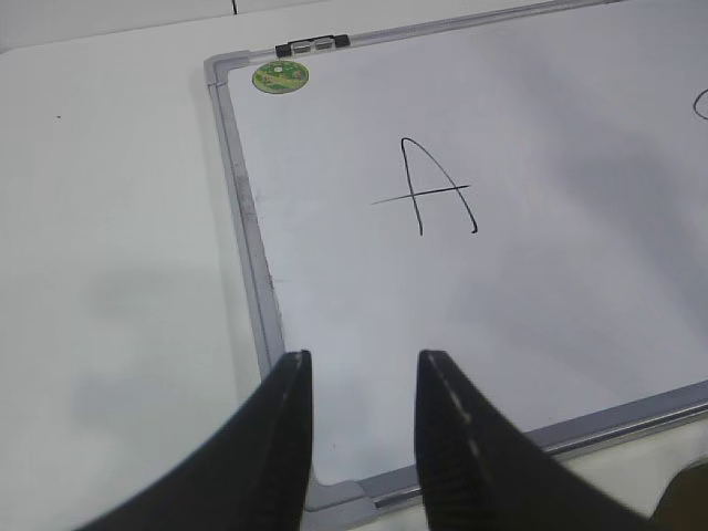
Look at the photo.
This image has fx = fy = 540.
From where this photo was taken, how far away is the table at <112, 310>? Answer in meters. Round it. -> approx. 0.39 meters
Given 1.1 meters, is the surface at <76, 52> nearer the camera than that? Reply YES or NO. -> YES
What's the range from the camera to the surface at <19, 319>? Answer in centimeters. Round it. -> approx. 38 centimeters
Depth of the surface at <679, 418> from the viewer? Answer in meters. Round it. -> approx. 0.35 meters
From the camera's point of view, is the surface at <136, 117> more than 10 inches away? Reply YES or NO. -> YES
